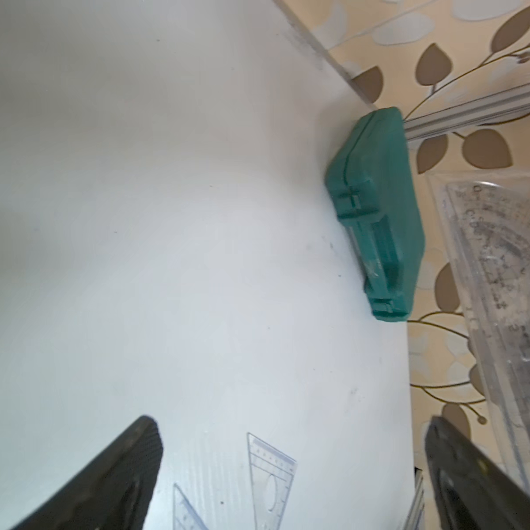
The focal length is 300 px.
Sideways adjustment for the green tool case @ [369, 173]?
For the green tool case @ [369, 173]: 82 millimeters to the right.
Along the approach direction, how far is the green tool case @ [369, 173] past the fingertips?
The green tool case @ [369, 173] is 263 millimeters ahead.
